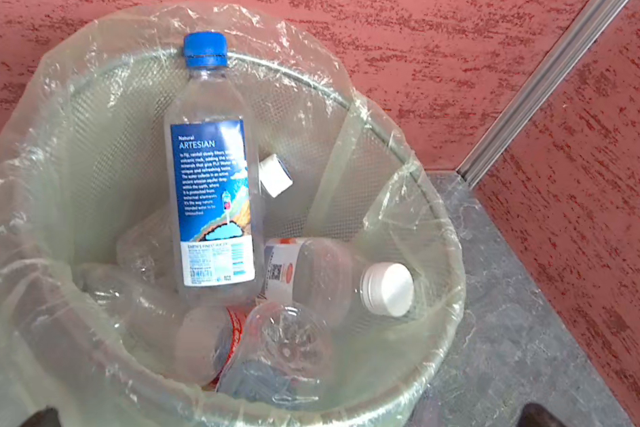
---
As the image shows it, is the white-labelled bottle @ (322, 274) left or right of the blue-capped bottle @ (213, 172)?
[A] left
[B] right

[B] right

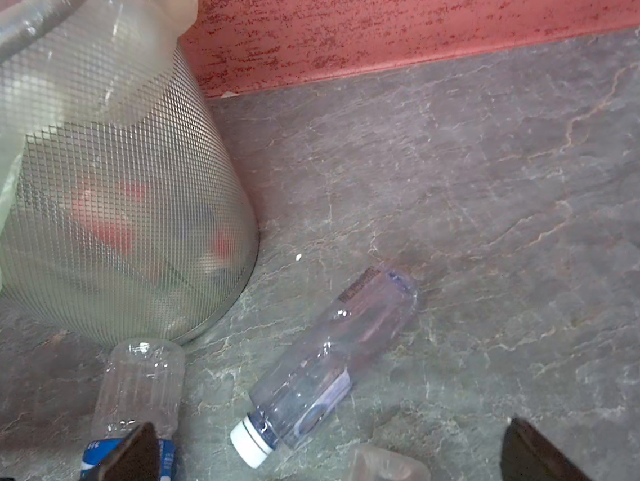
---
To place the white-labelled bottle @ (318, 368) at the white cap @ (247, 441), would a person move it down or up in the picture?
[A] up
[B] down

[B] down

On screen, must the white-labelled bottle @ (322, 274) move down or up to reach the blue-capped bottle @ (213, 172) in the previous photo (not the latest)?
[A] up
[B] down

[A] up

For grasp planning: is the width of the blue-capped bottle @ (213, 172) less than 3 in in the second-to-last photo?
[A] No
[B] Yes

[B] Yes

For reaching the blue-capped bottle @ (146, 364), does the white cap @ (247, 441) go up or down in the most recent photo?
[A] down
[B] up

[B] up

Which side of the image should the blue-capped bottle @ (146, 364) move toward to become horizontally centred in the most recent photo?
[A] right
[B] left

[A] right

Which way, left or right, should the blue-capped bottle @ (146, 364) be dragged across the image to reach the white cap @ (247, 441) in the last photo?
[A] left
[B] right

[B] right

